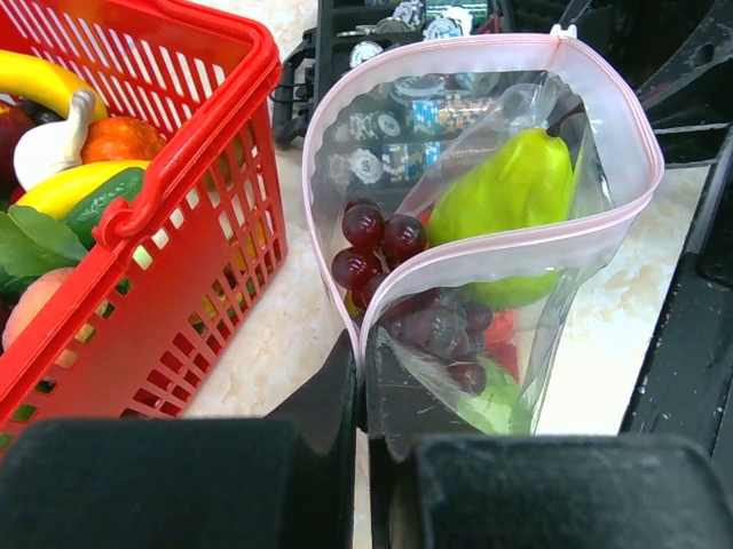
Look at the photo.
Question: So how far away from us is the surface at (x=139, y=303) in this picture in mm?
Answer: The z-distance from the camera to the surface at (x=139, y=303) is 289 millimetres.

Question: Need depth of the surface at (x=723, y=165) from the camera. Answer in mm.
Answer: The depth at the surface at (x=723, y=165) is 505 millimetres.

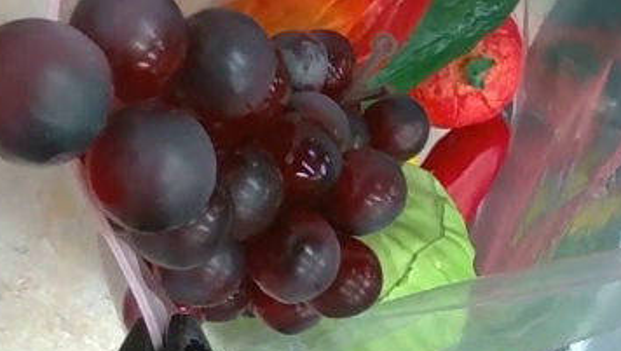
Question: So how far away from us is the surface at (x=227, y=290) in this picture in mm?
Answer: The z-distance from the camera to the surface at (x=227, y=290) is 146 millimetres.

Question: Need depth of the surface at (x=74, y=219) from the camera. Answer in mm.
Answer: The depth at the surface at (x=74, y=219) is 345 millimetres.

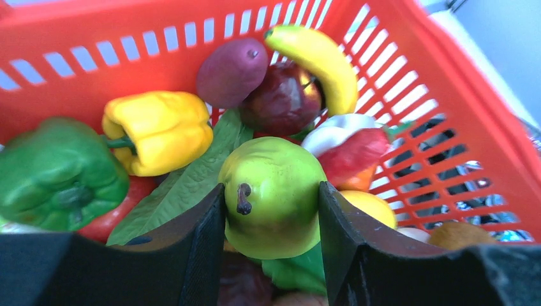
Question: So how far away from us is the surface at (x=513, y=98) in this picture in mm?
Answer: The z-distance from the camera to the surface at (x=513, y=98) is 595 millimetres.

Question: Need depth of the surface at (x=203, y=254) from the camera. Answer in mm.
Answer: The depth at the surface at (x=203, y=254) is 88 millimetres.

